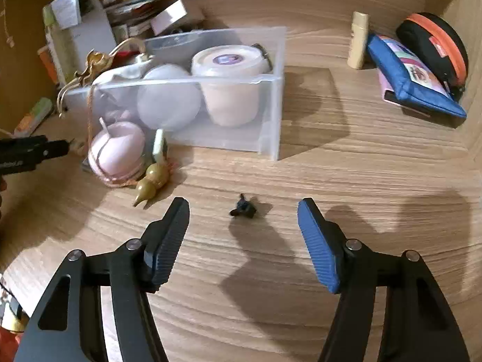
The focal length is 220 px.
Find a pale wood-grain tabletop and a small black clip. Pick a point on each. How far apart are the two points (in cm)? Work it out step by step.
Pale wood-grain tabletop: at (366, 182), depth ≈ 16.0 cm
Small black clip: at (243, 208), depth ≈ 14.9 cm
Difference in the image plane ≈ 10.6 cm
Depth difference = 16.0 - 14.9 = 1.1 cm
Total distance = √(difference in the image plane² + depth difference²) = √(10.6² + 1.1²) = 10.7 cm
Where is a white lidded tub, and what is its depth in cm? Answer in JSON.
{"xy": [231, 104], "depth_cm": 15.7}
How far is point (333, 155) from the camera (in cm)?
18.5
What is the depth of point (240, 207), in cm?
14.9
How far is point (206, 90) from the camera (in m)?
0.151
